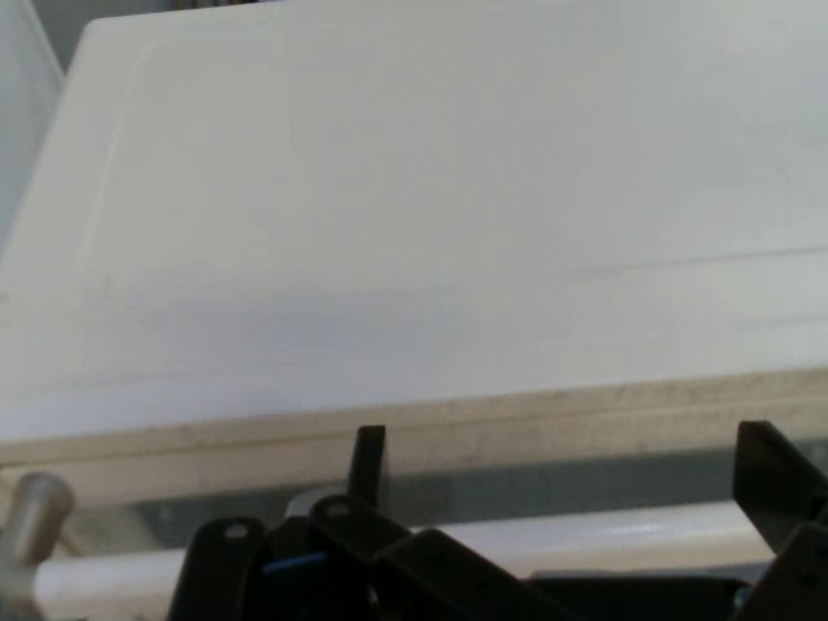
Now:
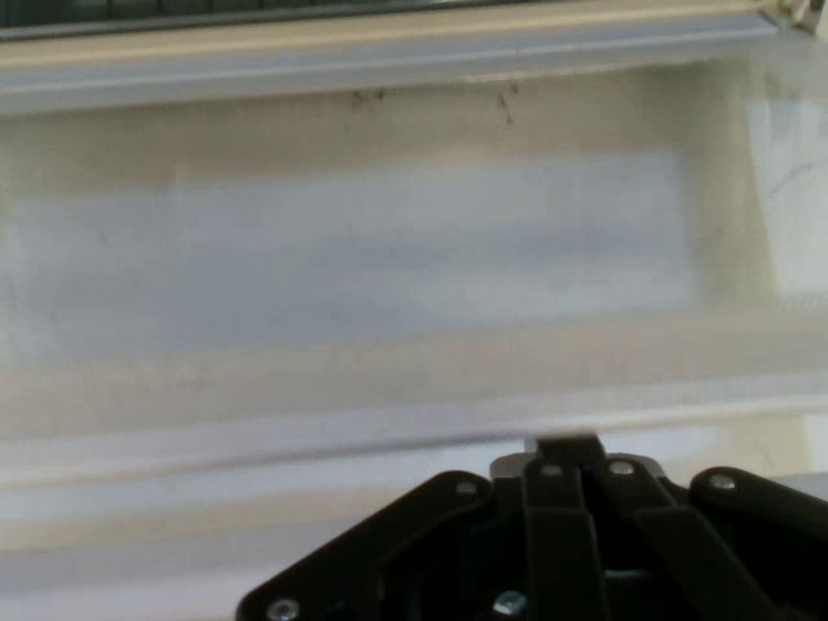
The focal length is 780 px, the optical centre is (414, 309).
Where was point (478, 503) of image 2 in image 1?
moved
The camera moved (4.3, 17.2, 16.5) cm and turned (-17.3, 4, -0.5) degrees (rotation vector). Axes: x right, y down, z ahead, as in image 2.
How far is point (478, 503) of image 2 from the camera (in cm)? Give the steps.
In image 1: it moved, so can't triangulate
Depth by eye ~ 12.5 cm
